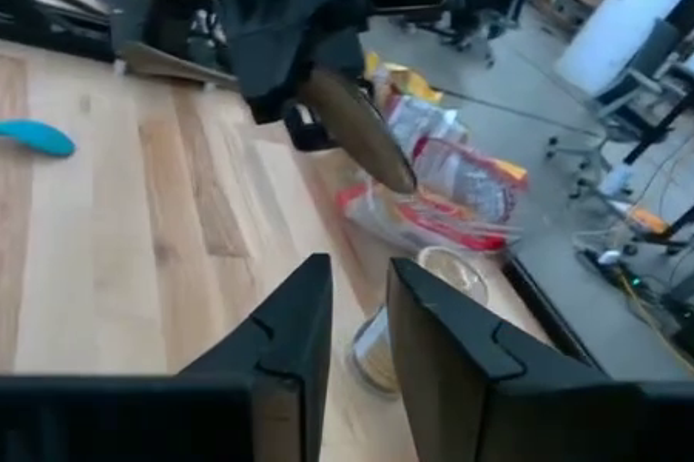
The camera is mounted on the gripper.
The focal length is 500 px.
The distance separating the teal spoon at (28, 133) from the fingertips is 16 in.
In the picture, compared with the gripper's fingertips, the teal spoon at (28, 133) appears higher.
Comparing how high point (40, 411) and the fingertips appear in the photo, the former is lower.
